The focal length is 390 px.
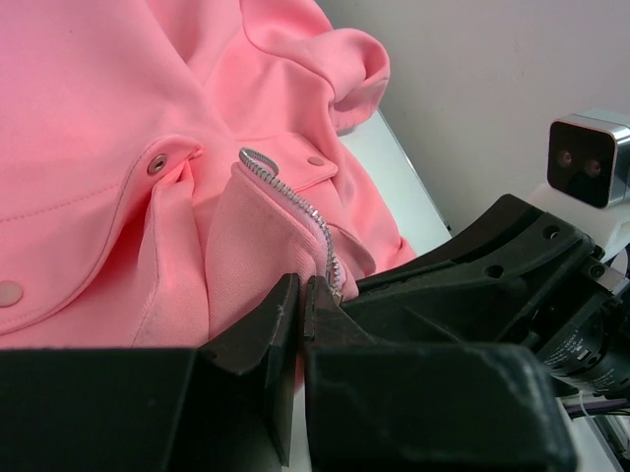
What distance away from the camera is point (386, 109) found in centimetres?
74.5

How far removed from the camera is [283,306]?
110mm

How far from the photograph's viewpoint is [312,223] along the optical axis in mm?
157

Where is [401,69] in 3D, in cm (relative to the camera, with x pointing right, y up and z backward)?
(15.3, 31.6, -70.3)

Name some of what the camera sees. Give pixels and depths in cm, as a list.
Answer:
- snap flap pocket (157, 165): 23.7 cm

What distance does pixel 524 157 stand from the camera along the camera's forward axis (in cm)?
63.5

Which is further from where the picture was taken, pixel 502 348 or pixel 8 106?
pixel 8 106

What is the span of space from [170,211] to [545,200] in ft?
0.698

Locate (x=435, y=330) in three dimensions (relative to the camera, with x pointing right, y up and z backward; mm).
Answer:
(63, -48, -204)

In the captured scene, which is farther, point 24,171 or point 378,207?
point 378,207

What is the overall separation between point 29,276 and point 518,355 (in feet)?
0.887

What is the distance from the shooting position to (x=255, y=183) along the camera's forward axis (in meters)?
0.165

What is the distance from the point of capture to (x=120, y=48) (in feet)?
0.975

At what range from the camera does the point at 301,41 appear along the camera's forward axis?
17.29 inches

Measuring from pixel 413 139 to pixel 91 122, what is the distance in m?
0.581

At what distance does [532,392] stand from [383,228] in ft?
1.454

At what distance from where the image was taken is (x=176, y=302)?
0.176m

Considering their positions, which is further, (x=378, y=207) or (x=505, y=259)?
(x=378, y=207)
